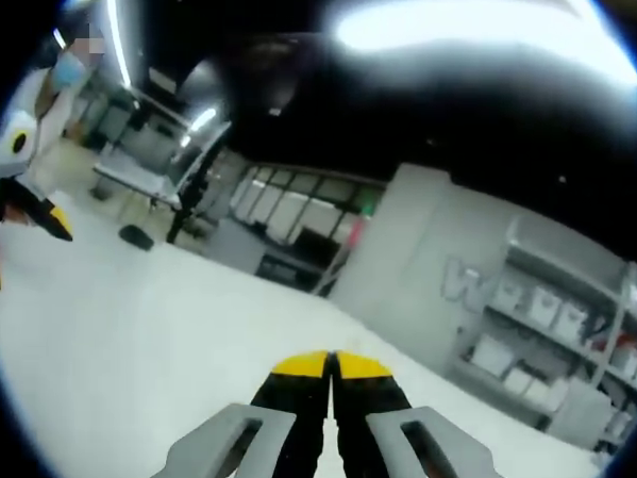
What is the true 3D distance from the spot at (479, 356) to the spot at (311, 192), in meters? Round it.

4.1 meters

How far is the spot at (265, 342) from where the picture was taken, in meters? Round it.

0.4 meters

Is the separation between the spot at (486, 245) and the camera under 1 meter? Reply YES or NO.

NO

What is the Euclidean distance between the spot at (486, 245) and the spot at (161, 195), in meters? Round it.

2.8 meters

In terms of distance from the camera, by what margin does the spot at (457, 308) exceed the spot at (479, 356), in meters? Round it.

0.6 meters

